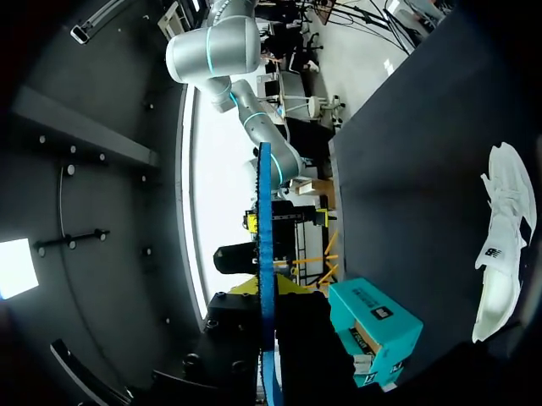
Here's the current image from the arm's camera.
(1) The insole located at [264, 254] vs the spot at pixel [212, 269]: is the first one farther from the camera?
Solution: nope
